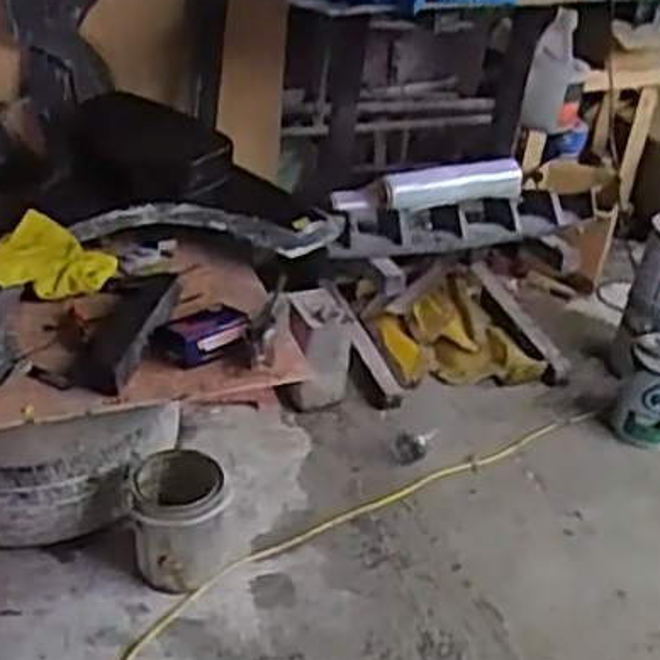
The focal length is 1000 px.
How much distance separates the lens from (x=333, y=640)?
180.5cm

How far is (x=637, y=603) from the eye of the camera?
196.2cm

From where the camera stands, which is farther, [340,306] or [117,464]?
[340,306]

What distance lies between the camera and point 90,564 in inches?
75.67

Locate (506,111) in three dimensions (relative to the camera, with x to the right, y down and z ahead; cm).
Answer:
(46.0, -57.2, 263.1)

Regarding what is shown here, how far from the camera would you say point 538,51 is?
2.344m

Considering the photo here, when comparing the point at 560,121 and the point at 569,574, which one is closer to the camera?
the point at 569,574

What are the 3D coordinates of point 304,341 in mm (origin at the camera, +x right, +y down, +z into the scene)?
(-57, 26, 2226)

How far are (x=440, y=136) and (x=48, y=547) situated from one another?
1.627 metres

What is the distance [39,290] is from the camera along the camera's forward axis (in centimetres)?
184.8

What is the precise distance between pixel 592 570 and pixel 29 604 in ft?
3.562

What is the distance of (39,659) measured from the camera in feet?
5.539

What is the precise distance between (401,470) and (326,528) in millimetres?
226

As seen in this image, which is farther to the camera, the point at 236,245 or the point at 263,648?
the point at 236,245

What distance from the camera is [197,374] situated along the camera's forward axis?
167.8cm

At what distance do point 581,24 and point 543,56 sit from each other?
13.0cm

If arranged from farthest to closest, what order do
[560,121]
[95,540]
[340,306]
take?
[560,121] > [340,306] > [95,540]

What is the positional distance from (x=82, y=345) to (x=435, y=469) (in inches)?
32.78

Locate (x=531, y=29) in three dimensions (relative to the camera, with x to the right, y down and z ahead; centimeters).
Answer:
(47.0, -70.1, 235.1)

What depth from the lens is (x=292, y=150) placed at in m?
2.617

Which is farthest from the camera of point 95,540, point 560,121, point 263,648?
point 560,121

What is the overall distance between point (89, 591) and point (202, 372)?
503mm

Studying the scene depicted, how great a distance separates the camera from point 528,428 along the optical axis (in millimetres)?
2322
